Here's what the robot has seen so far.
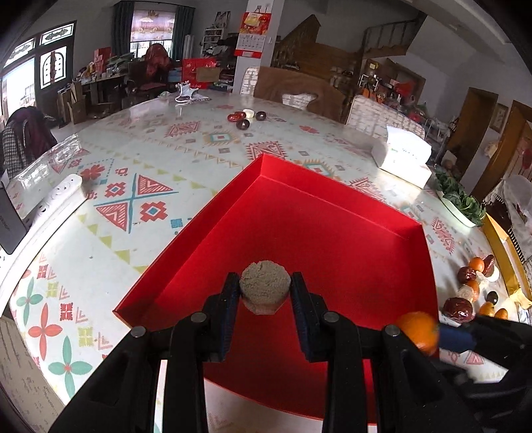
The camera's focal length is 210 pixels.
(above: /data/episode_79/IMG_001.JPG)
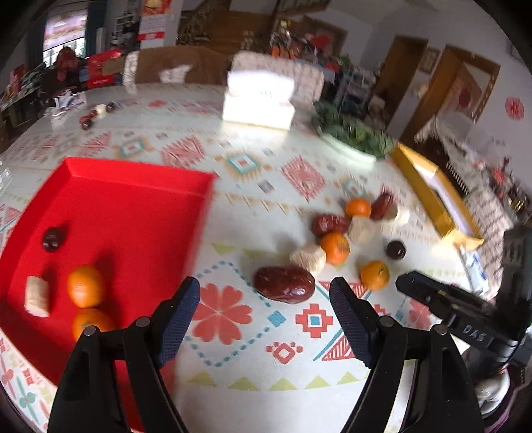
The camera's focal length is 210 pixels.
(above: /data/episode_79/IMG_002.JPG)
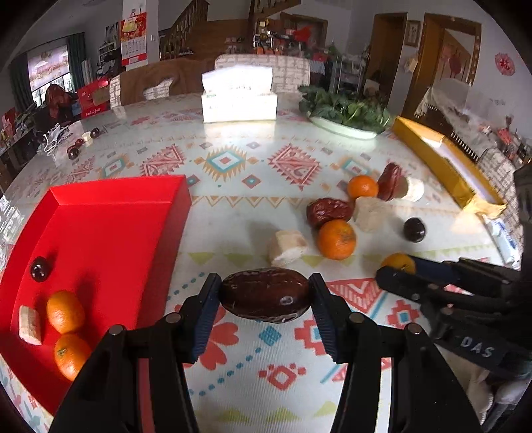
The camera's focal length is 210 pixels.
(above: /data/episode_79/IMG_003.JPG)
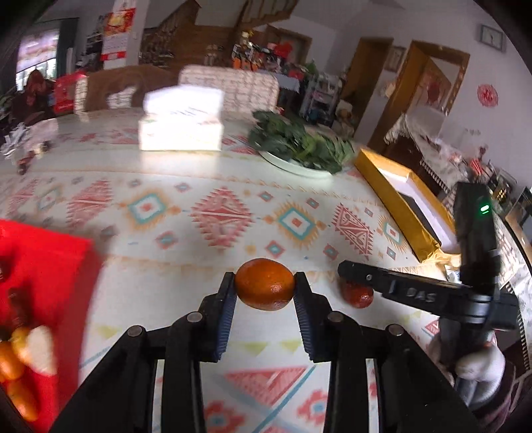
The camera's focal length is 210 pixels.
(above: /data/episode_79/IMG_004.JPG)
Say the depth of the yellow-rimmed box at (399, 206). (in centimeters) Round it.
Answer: The estimated depth of the yellow-rimmed box at (399, 206) from the camera is 32 cm.
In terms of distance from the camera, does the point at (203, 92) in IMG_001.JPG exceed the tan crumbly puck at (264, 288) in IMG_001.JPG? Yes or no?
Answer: Yes
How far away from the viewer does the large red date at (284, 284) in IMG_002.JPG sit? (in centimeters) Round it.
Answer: The large red date at (284, 284) in IMG_002.JPG appears at a camera distance of 16 cm.
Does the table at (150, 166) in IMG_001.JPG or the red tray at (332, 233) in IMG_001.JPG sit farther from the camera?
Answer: Between the table at (150, 166) in IMG_001.JPG and the red tray at (332, 233) in IMG_001.JPG, the greater distance from the camera belongs to the table.
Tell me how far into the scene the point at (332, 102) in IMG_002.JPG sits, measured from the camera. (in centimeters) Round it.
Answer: In camera coordinates, the point at (332, 102) in IMG_002.JPG has a depth of 330 cm.
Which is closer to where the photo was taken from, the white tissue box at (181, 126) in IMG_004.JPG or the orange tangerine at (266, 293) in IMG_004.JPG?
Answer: Between the orange tangerine at (266, 293) in IMG_004.JPG and the white tissue box at (181, 126) in IMG_004.JPG, the nearer to the camera turns out to be the orange tangerine.
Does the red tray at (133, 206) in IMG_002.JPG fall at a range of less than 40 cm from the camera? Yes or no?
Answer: Yes
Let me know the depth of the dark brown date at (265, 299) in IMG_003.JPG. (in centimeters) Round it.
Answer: The estimated depth of the dark brown date at (265, 299) in IMG_003.JPG from the camera is 10 cm.
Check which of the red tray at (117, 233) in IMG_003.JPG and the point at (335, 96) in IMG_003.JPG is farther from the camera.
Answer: As for the red tray at (117, 233) in IMG_003.JPG and the point at (335, 96) in IMG_003.JPG, the farther away is the point at (335, 96) in IMG_003.JPG.
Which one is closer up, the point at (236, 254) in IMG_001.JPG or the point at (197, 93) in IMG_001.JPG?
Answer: The point at (236, 254) in IMG_001.JPG and the point at (197, 93) in IMG_001.JPG differ in depth, and the closer of them is the point at (236, 254) in IMG_001.JPG.
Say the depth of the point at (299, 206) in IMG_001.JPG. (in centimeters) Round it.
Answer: The point at (299, 206) in IMG_001.JPG is at a depth of 24 cm.
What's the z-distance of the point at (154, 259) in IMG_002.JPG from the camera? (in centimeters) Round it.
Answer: The point at (154, 259) in IMG_002.JPG has a depth from the camera of 16 cm.
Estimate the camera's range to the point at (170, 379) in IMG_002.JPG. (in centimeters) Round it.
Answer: The camera sees the point at (170, 379) in IMG_002.JPG at a depth of 11 cm.
